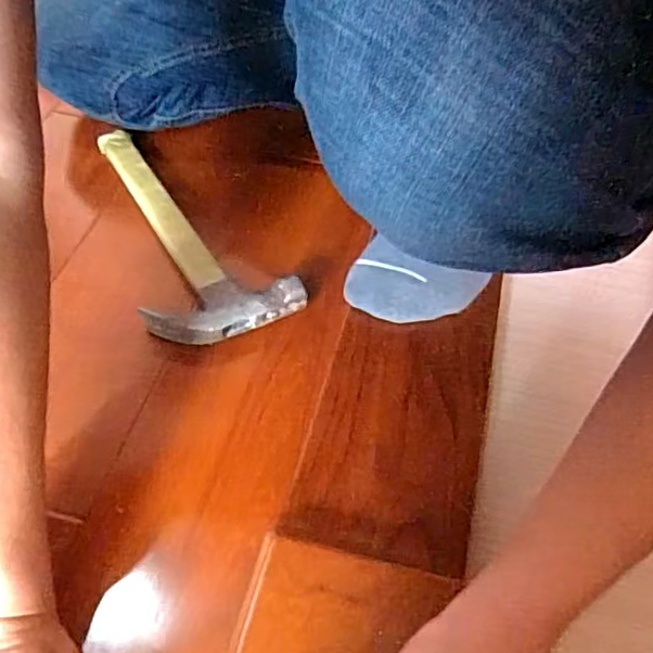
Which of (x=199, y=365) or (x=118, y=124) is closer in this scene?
(x=199, y=365)

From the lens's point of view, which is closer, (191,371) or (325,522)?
(325,522)

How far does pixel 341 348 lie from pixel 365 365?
0.081 feet

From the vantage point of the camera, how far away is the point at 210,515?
1.425ft

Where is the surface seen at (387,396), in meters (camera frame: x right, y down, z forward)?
(0.047, 0.054, 0.504)

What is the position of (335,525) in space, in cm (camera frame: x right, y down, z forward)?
(0.6, 13.1, 43.1)

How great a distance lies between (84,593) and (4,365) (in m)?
0.16

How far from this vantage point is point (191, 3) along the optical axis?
57.8 centimetres

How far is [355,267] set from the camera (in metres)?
0.56

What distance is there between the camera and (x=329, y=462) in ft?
1.52

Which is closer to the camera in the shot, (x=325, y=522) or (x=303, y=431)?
(x=325, y=522)

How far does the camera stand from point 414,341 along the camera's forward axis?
0.54 metres

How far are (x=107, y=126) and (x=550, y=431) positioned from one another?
1.686 feet

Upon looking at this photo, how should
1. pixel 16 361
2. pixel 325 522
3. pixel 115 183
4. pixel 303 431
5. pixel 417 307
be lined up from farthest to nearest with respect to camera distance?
1. pixel 115 183
2. pixel 417 307
3. pixel 303 431
4. pixel 325 522
5. pixel 16 361

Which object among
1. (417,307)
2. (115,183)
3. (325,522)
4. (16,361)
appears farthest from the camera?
(115,183)

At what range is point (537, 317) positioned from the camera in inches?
22.79

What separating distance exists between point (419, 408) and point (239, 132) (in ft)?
1.21

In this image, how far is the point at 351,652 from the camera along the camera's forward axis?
1.216 ft

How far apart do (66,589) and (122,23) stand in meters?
0.48

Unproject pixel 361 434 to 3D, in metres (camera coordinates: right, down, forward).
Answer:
(0.026, 0.079, 0.482)

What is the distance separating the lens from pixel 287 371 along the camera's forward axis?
51.6 cm

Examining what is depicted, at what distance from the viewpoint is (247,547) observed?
0.42 m

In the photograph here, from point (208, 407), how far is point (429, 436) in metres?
0.17
